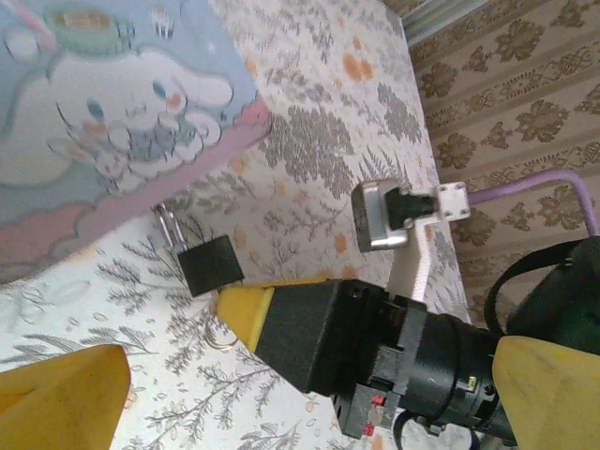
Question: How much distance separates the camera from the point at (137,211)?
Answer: roughly 16.0 centimeters

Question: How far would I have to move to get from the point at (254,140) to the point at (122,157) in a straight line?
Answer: roughly 7.8 centimeters

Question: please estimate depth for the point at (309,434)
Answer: roughly 29.6 centimeters

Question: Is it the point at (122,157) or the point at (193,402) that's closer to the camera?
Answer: the point at (122,157)

